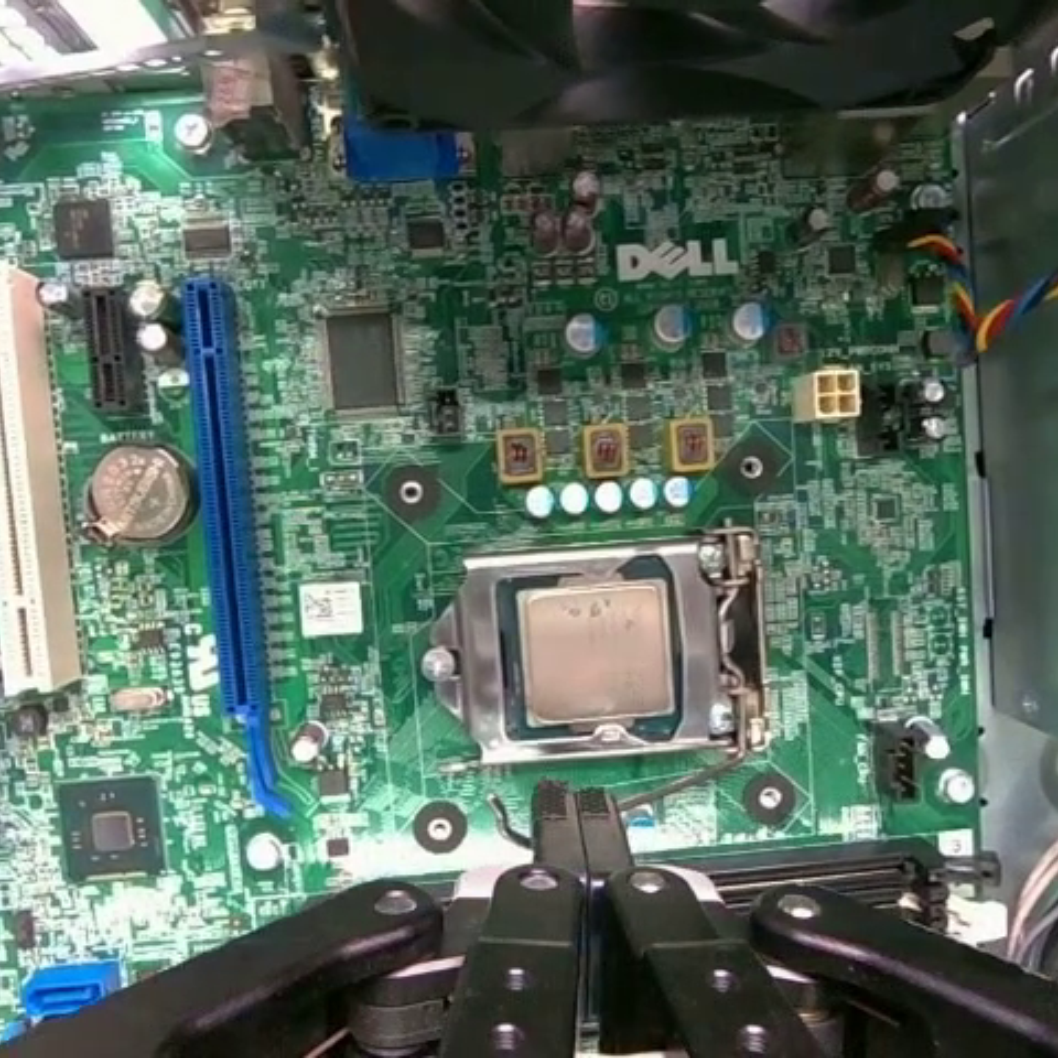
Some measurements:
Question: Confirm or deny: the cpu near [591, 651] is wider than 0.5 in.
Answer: yes

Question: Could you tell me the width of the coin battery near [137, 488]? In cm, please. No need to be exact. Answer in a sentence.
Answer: Edge to edge, the coin battery near [137, 488] spans 2 cm.

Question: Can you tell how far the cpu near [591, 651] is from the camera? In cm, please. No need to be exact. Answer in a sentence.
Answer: The cpu near [591, 651] is at a depth of 19 cm.

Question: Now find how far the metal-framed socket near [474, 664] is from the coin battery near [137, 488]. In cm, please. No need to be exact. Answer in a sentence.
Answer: The direct distance between the coin battery near [137, 488] and the metal-framed socket near [474, 664] works out to 8 cm.

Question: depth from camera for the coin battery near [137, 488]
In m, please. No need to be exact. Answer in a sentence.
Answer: Along the camera's viewing axis, the coin battery near [137, 488] is 0.18 m out.

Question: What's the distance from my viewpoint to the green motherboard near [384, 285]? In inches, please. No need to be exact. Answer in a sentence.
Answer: The green motherboard near [384, 285] is at a depth of 7 in.

